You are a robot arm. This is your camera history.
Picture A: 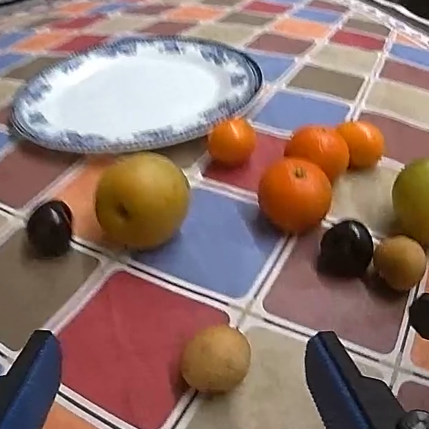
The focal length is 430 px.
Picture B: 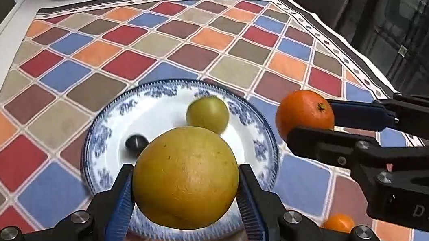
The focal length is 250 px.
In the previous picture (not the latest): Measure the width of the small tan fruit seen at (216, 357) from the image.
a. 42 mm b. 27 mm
b.
